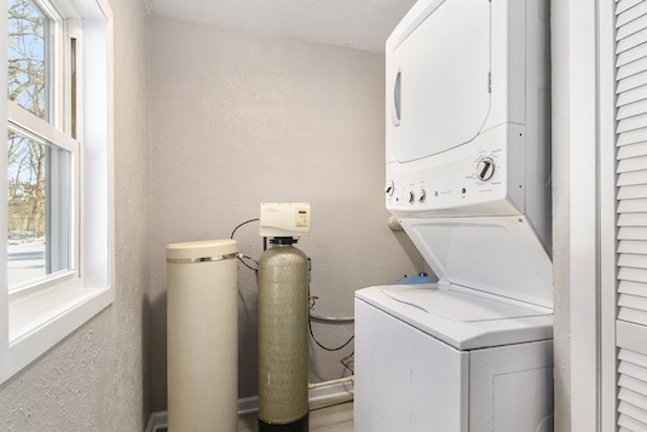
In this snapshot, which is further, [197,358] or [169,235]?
[169,235]

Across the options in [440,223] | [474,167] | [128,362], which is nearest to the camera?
[474,167]

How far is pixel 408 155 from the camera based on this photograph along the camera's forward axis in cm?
136

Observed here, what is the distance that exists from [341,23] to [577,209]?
1941 mm

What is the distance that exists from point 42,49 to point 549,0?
1576 millimetres

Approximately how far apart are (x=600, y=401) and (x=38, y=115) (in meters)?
1.65

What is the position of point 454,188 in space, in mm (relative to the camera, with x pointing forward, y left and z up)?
(1095, -412, 88)

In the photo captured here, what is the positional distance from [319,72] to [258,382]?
204 centimetres

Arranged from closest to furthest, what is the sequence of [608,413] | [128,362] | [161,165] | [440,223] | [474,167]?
[608,413] < [474,167] < [440,223] < [128,362] < [161,165]

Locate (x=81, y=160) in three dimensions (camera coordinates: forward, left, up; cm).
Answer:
(132, 85, 20)

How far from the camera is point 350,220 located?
8.27 ft

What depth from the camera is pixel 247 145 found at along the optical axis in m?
2.32

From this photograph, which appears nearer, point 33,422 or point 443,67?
point 33,422

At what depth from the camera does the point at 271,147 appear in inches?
92.9

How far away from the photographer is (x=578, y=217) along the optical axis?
0.73 m

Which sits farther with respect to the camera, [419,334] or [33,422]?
[419,334]

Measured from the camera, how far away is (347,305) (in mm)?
2505

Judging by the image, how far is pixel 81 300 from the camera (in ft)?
3.59

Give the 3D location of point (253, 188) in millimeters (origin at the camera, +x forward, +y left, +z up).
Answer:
(2330, 446, 180)

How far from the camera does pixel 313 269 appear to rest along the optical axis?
2.43 m

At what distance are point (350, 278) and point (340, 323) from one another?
32 centimetres

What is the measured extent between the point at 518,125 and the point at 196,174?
184 centimetres

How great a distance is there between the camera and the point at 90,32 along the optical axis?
133 centimetres
